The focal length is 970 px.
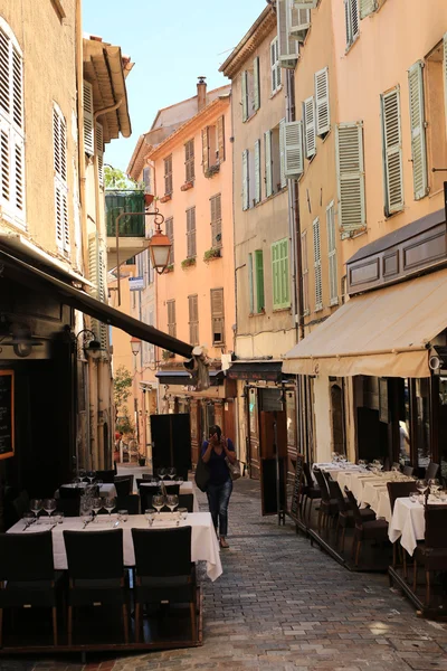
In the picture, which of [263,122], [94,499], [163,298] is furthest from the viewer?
[163,298]

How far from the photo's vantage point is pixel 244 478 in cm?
2823

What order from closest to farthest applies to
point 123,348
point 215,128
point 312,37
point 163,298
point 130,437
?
point 312,37, point 215,128, point 163,298, point 130,437, point 123,348

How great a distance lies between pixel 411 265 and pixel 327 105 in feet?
22.3

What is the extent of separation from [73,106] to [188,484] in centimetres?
684

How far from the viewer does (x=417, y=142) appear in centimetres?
1248

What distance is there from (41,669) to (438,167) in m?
7.59

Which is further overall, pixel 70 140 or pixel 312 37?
pixel 312 37

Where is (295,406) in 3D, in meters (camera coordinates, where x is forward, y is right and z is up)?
(23.81, 1.76, -1.73)

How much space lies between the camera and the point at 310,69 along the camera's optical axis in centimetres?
2089

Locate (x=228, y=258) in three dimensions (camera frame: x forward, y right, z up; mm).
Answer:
(31500, 163, 2475)

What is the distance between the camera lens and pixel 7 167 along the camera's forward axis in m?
10.3

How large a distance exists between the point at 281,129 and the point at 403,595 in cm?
1468

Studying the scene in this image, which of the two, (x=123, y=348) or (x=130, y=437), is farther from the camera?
(x=123, y=348)

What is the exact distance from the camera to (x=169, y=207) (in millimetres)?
38500

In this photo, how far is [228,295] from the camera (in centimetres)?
3162

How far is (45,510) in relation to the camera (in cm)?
980

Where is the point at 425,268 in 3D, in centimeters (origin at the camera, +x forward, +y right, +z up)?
(1228, 254, 84)

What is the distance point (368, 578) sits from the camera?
35.0ft

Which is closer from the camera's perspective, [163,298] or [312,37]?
[312,37]

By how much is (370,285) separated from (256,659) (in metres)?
8.66

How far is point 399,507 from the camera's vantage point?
9.80m

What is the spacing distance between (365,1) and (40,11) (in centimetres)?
516
